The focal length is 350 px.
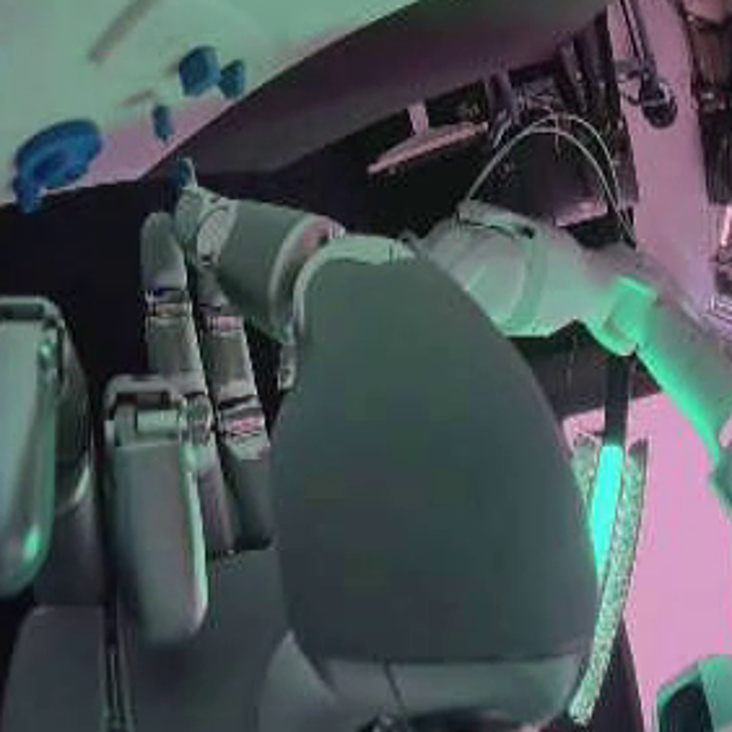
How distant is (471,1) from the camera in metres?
0.23

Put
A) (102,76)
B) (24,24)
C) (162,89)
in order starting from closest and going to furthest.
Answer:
(24,24)
(102,76)
(162,89)

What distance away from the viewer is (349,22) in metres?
0.20

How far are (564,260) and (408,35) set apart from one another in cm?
24.6

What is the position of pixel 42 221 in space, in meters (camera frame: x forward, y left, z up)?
(0.206, 0.280, 0.102)

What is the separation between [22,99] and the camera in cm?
9.4

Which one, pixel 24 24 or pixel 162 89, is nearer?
pixel 24 24

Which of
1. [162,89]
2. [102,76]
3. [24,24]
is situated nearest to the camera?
[24,24]

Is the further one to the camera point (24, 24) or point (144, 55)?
point (144, 55)

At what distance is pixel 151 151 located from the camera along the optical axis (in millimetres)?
263

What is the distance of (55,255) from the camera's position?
0.23 m

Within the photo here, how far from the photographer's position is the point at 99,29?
93mm

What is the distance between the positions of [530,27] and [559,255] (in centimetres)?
22.8

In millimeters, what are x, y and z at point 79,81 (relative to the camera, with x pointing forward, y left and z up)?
(115, 144, 121)

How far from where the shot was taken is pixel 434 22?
10.06 inches

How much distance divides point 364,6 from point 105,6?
0.543ft

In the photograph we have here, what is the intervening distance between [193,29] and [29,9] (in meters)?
0.09

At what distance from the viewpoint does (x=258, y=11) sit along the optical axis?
5.60 inches

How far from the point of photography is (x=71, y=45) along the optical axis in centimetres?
9.0

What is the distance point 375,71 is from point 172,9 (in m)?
0.29

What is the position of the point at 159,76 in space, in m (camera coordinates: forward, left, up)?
(0.154, 0.118, 0.141)
